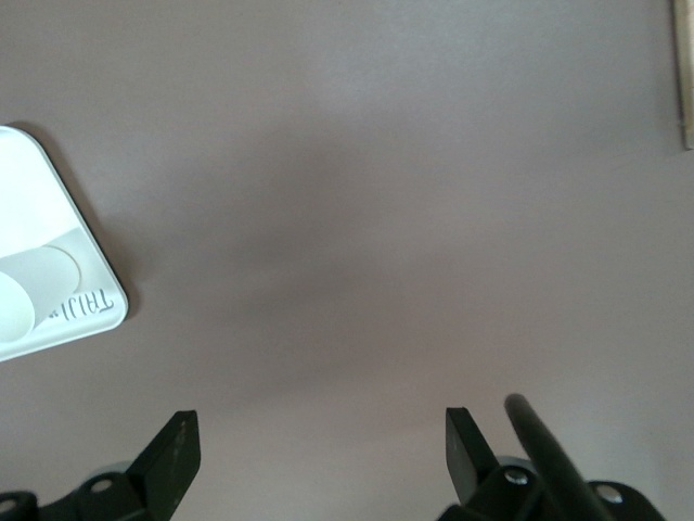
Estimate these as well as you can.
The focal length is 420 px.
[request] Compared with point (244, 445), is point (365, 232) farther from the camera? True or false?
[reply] false
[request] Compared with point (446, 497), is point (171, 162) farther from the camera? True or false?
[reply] false
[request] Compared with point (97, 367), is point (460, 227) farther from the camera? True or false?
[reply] false
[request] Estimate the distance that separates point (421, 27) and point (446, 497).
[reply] That's roughly 0.545 metres.
